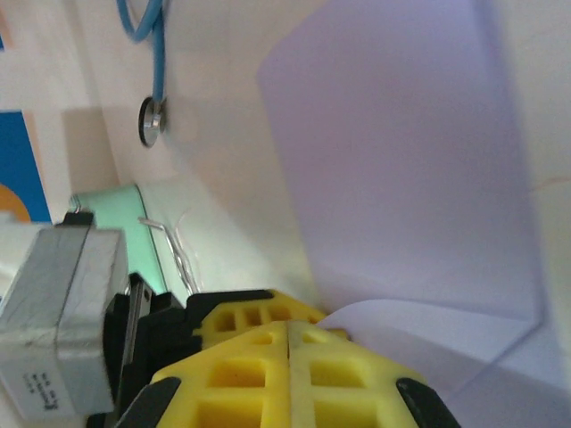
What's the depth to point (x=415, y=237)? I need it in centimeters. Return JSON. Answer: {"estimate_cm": 11.5}
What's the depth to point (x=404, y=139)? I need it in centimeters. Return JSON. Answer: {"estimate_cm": 11.0}
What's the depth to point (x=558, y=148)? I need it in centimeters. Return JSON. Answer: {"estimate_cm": 7.7}
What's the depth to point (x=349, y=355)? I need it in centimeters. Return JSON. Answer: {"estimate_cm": 7.2}
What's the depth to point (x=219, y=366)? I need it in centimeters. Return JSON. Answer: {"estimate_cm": 7.1}
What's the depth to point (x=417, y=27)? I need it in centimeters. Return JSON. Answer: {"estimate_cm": 9.8}
